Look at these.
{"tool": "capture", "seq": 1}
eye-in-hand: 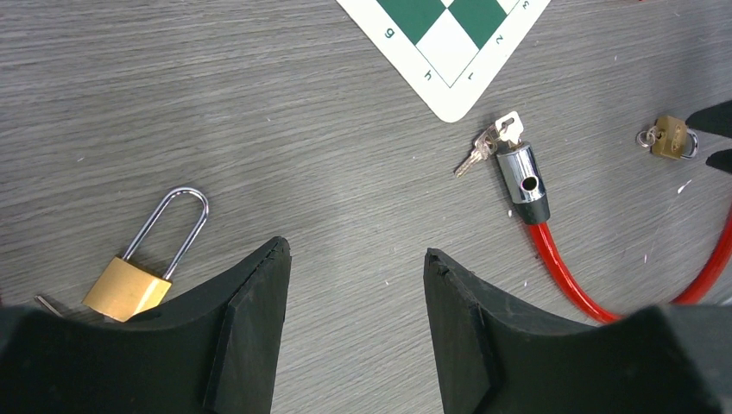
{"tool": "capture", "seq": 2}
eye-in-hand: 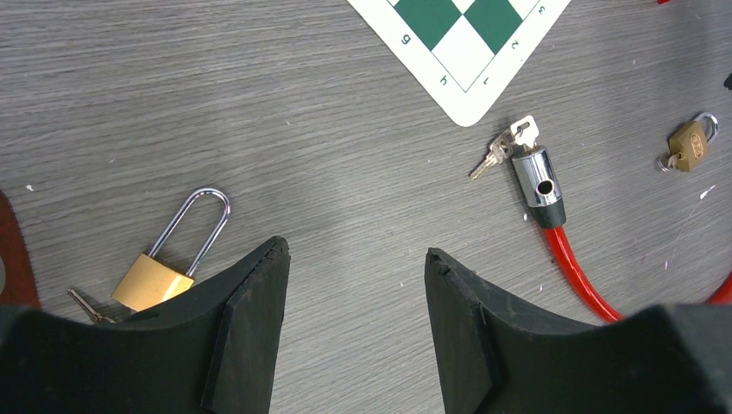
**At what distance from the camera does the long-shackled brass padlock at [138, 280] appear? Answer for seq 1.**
7.2 inches

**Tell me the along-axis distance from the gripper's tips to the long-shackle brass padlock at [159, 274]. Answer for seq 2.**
0.6 inches

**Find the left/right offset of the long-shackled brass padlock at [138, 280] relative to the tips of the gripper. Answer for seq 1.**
4.3 inches left

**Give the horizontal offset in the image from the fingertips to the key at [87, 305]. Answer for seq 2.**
5.4 inches left

